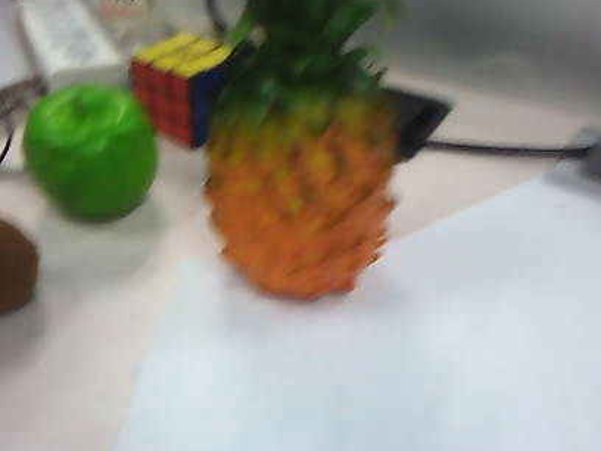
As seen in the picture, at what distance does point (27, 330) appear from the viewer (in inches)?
13.15

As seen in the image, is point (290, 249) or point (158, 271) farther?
point (158, 271)

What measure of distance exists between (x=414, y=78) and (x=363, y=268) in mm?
304

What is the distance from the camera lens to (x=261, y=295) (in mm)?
365

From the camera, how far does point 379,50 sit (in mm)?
621

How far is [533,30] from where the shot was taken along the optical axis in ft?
1.801

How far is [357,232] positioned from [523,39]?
0.311 meters

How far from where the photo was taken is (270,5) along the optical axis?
0.947 feet

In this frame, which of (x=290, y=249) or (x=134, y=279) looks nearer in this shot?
(x=290, y=249)

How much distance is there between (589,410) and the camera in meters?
0.315

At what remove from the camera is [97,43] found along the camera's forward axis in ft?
1.731

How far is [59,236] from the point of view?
0.397m

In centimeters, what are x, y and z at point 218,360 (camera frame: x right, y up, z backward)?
(-4.0, -6.6, -32.5)

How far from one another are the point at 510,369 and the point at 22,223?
29.2 centimetres

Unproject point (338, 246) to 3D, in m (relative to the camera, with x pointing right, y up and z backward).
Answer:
(0.019, -0.011, -0.333)

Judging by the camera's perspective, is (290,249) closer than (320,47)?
No

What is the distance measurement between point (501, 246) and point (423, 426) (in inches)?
5.96

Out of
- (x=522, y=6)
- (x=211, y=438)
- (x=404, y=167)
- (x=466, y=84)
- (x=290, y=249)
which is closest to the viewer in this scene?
(x=211, y=438)

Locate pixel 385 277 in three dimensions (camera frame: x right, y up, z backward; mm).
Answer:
(48, -30, -384)

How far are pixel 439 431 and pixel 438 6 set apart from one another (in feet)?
1.290

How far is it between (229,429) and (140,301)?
3.81 inches

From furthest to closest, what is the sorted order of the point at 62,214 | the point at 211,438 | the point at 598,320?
the point at 62,214 → the point at 598,320 → the point at 211,438

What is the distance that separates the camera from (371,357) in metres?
0.333
